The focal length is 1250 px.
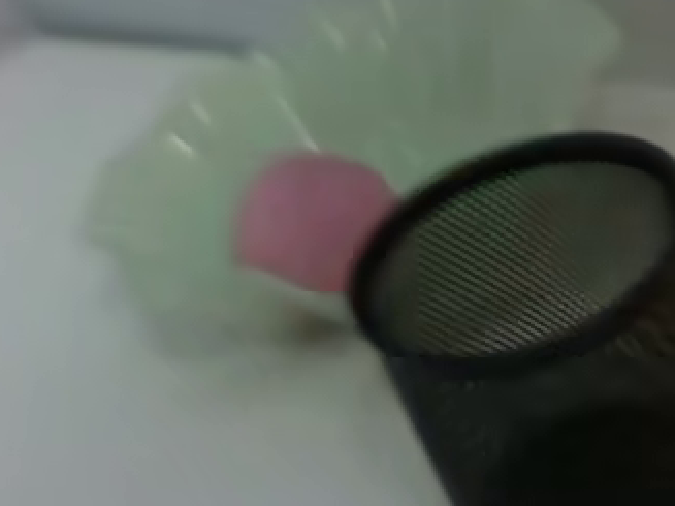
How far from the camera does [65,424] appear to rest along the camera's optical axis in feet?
1.620

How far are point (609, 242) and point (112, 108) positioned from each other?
47.3 cm

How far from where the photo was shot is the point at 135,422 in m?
0.476

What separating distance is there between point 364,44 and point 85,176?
19.8cm

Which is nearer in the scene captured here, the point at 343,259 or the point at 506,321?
the point at 506,321

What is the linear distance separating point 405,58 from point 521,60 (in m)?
0.067

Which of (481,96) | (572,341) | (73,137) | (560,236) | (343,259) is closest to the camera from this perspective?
(572,341)

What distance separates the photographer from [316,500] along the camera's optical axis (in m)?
0.401

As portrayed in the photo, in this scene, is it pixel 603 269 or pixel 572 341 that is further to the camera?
pixel 603 269

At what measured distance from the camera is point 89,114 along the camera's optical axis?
29.72 inches

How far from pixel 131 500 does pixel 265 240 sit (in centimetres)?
10.4

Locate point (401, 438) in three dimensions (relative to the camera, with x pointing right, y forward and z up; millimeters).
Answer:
(21, 409, -61)

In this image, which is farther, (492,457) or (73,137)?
(73,137)

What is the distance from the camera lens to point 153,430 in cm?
46.6

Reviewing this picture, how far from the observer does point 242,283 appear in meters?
0.421

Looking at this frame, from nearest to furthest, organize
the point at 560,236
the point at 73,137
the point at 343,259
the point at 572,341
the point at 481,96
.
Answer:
the point at 572,341, the point at 560,236, the point at 343,259, the point at 481,96, the point at 73,137

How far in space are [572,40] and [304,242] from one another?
0.133 metres

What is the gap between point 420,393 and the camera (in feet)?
0.933

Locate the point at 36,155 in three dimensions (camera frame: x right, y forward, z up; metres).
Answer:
(-0.176, 0.733, 0.057)

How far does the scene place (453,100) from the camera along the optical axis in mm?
543

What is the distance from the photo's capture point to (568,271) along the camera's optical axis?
341mm

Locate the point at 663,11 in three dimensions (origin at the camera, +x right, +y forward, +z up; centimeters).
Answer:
(12.5, 49.2, 9.2)

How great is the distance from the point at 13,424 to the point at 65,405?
24 mm
